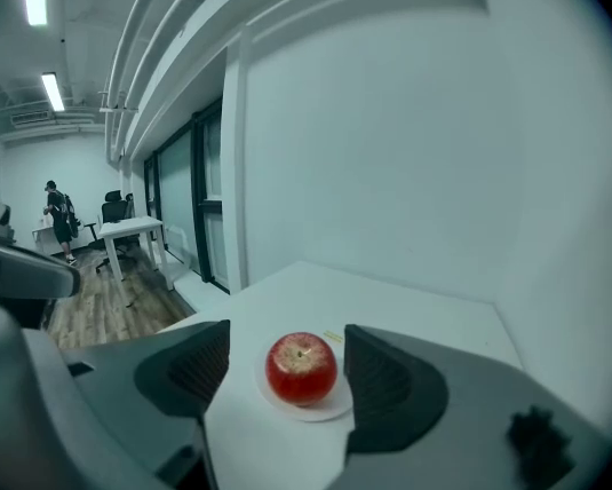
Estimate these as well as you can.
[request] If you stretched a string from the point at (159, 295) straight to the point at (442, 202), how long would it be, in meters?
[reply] 2.288 meters
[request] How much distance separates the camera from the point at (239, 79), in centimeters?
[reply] 54.6 centimeters
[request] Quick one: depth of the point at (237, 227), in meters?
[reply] 0.745 meters
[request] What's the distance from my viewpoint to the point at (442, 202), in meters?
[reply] 0.368 meters
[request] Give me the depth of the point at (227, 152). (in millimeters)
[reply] 665 millimeters
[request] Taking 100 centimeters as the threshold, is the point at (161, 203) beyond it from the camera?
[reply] yes
